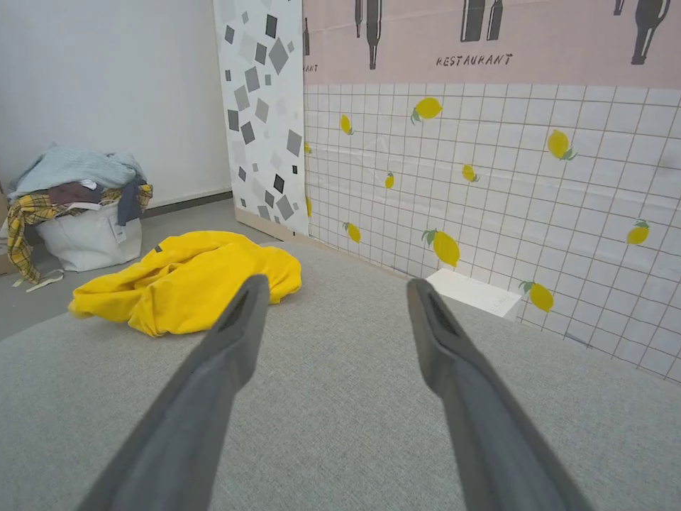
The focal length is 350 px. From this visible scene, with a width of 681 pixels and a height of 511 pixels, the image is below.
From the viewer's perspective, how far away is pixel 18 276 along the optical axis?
4.045ft

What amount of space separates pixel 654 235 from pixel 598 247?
92 mm

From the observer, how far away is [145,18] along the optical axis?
1.451m

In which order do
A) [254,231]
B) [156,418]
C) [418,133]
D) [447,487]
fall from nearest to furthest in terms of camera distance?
[156,418] → [447,487] → [418,133] → [254,231]

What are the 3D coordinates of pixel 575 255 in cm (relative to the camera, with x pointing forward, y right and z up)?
(75.6, 50.0, 0.1)

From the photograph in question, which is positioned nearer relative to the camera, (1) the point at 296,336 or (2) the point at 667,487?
(2) the point at 667,487

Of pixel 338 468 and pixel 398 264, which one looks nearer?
pixel 338 468

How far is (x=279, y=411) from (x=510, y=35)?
81.6 centimetres

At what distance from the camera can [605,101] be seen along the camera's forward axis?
2.111ft

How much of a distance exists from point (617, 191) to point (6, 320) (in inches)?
63.75

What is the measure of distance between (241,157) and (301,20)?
0.617 m

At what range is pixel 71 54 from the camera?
4.331ft

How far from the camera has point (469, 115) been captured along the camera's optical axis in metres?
0.813

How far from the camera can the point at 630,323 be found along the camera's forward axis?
723 millimetres

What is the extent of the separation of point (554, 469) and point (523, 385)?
287mm

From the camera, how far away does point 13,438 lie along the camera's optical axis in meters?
0.261

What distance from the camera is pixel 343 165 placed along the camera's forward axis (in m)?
1.118

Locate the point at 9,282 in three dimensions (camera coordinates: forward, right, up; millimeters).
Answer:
(1199, -1219, -99)

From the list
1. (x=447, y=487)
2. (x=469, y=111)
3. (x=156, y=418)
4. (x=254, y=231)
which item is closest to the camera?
(x=156, y=418)

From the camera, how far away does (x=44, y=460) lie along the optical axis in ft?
0.803

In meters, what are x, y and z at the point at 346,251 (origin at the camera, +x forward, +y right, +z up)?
(1.226, 0.022, 0.014)

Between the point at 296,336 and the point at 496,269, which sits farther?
the point at 496,269

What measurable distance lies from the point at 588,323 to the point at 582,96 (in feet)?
1.550
